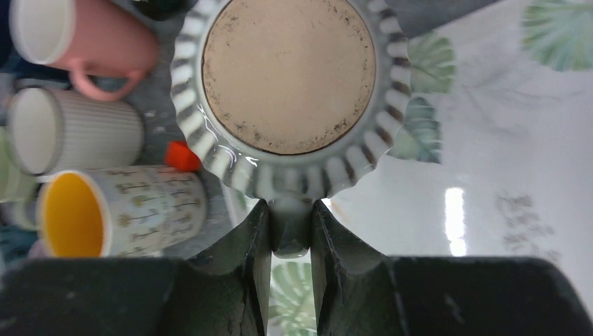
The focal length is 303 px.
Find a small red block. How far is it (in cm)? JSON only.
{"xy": [181, 156], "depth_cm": 31.2}
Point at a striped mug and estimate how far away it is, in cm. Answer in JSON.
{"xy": [289, 76], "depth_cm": 10.3}
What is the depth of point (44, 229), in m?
0.256
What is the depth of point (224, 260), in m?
0.074
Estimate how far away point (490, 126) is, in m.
0.221
